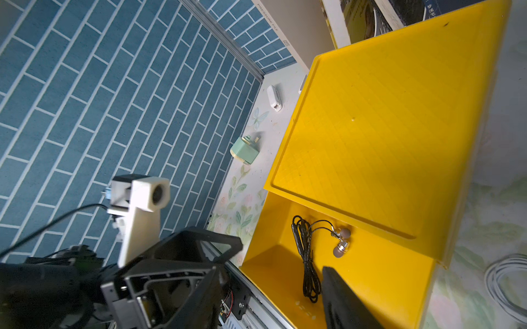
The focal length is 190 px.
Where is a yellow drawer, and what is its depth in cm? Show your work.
Position in the image: (374, 161)
Edge pixels: (356, 226), (437, 17)
Apparent span = √((437 - 356)² + (226 - 17)²) = 224 px
Actual span ≈ 20.3 cm
Depth = focal length × actual span / apparent span = 190 × 20.3 / 224 = 17.2 cm
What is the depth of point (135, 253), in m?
0.168
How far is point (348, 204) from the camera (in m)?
0.175
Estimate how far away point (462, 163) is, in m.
0.131
